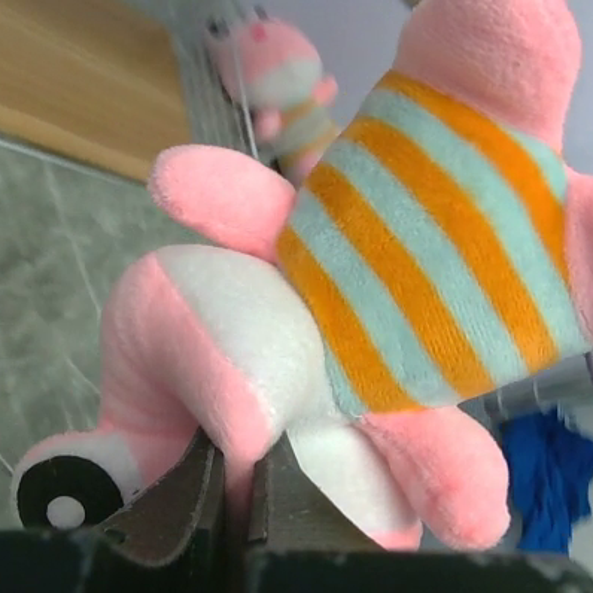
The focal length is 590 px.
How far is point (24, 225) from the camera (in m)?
0.39
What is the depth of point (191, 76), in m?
0.58
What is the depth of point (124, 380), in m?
0.14
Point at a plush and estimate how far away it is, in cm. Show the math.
Pixel: (267, 63)
Endpoints: (247, 107), (319, 59)
Size in the image = sqrt((319 - 247)^2 + (107 - 59)^2) = 87 px
True size: about 9.3 cm
Depth = focal length * true size / size in the image = 590 * 9.3 / 87 = 63.1 cm
